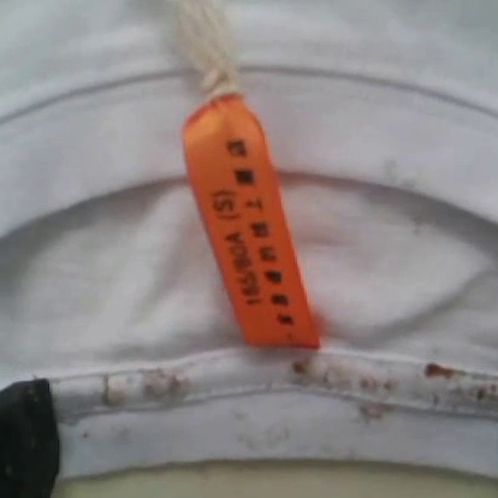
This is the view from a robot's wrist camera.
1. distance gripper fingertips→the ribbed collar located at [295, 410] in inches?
0.1 inches
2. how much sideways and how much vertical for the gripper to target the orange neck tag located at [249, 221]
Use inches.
left: 0.3 inches; up: 1.8 inches
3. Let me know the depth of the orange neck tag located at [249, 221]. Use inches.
3.7 inches
